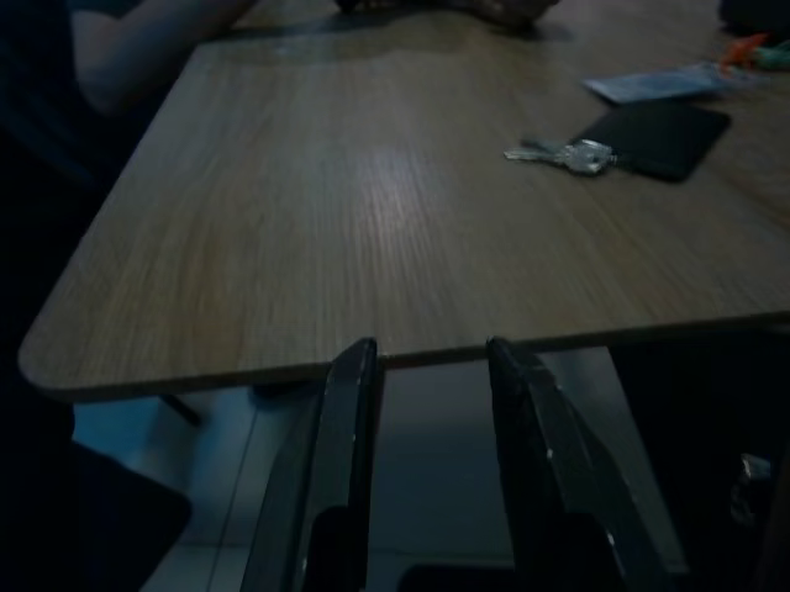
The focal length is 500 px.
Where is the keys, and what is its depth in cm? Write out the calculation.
Position in the image: (567, 154)
Endpoints: (506, 157), (616, 157)
Span in pixels = 616 - 506 = 110 px
Real span: about 6.0 cm
Distance from the camera = focal length * real span / span in pixels = 500 * 6.0 / 110 = 27.3 cm
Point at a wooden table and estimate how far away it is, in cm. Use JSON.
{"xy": [309, 246], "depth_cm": 23.2}
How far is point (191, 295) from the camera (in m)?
0.21
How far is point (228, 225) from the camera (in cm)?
25.0
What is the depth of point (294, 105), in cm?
35.9
